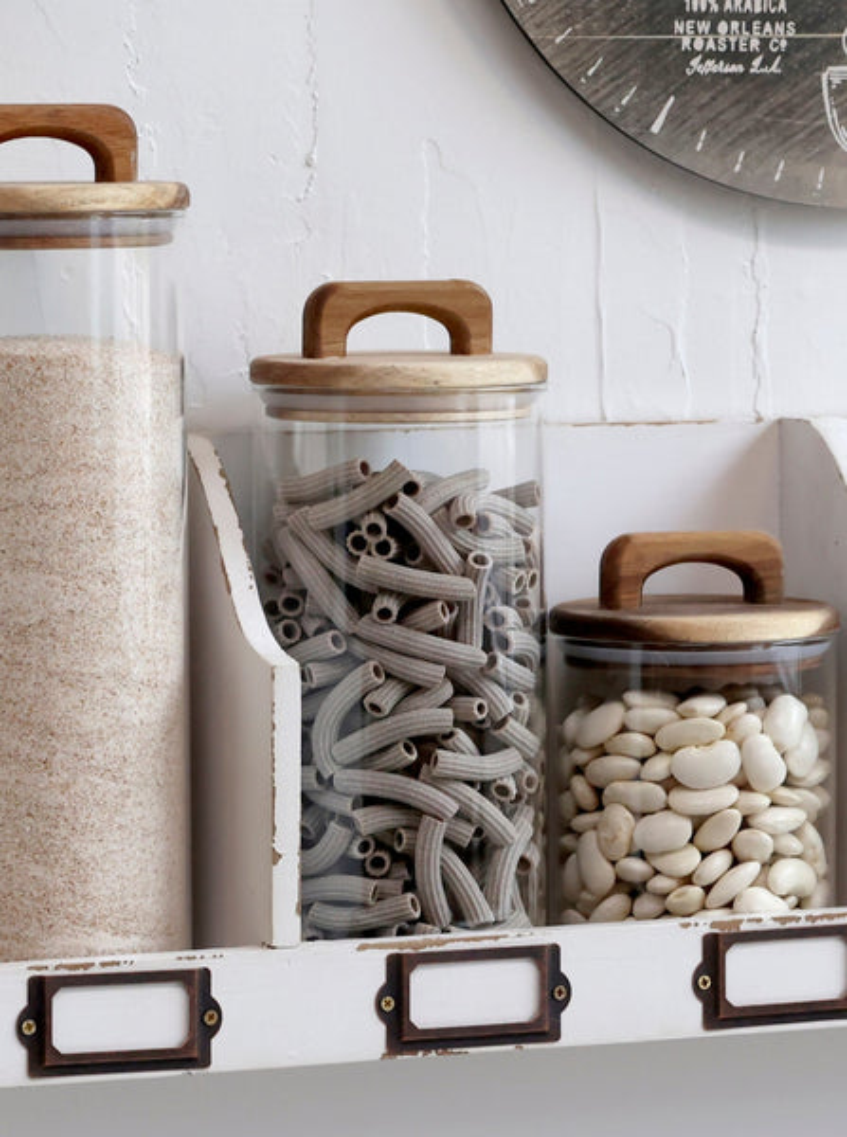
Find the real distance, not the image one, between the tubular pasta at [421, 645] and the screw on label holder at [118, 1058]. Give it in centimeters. I get 17.3 centimeters.
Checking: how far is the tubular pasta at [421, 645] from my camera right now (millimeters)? I'd say 912 millimeters.
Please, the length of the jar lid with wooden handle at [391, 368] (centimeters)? It measures roughly 10.2 centimeters.
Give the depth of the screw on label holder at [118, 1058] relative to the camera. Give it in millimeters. That's 860 millimeters.
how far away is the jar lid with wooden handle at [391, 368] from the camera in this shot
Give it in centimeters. Maybe 91.0 centimeters.
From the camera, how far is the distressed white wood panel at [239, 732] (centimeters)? Somewhere near 89.6 centimeters.
